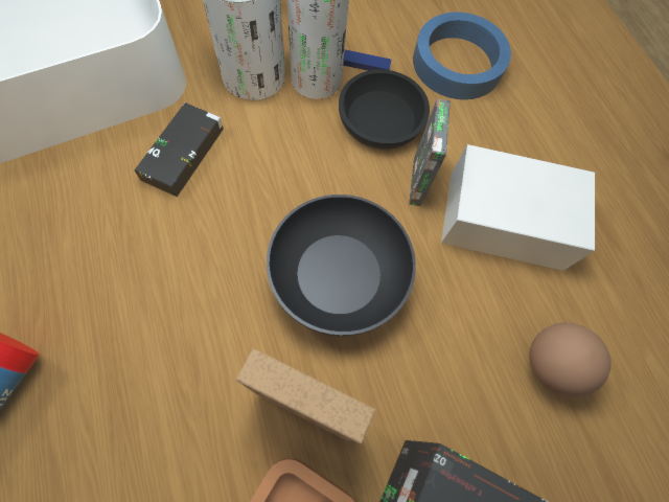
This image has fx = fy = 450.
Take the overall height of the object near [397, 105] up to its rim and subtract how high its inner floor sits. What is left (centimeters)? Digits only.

2

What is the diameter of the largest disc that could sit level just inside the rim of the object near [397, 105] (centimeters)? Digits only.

8

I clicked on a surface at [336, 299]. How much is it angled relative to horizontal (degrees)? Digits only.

0

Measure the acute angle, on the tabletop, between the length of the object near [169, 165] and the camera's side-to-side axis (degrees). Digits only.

65

